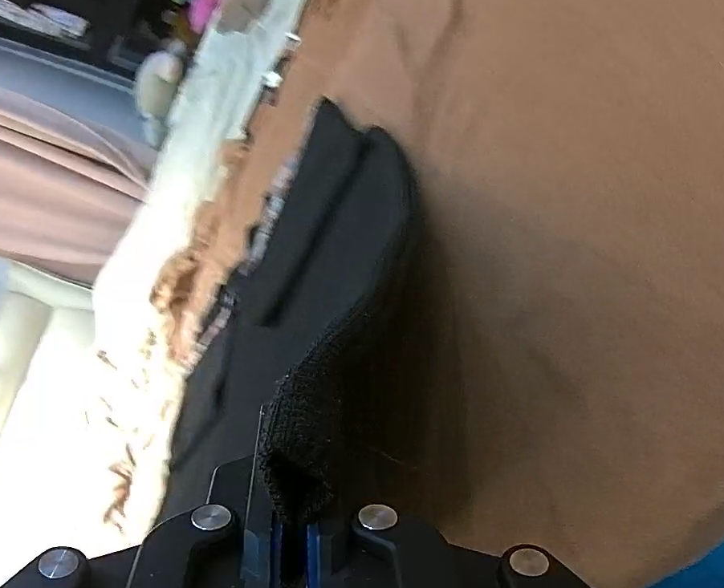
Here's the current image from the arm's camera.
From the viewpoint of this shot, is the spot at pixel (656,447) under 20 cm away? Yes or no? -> yes
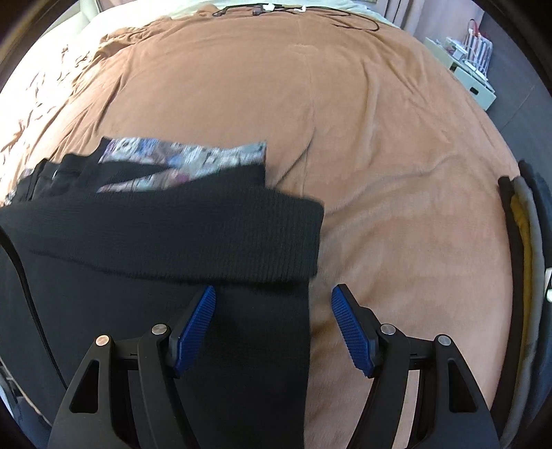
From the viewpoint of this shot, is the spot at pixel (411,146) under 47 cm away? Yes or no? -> yes
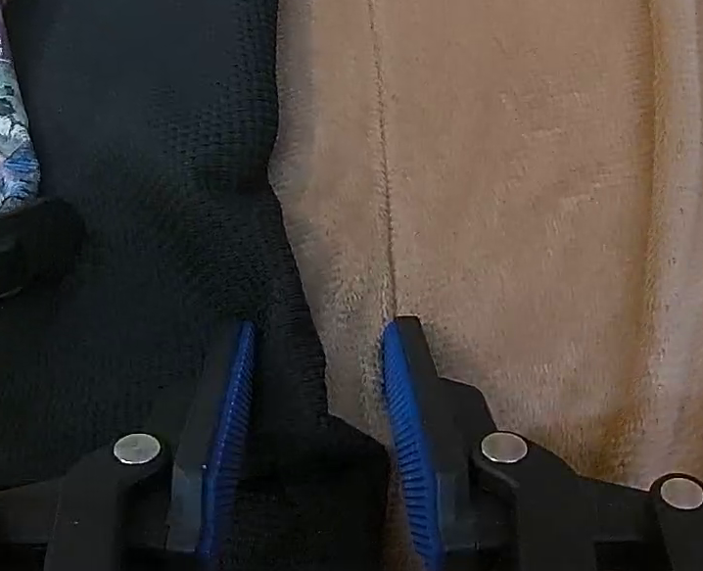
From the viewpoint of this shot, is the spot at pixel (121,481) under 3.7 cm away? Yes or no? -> no
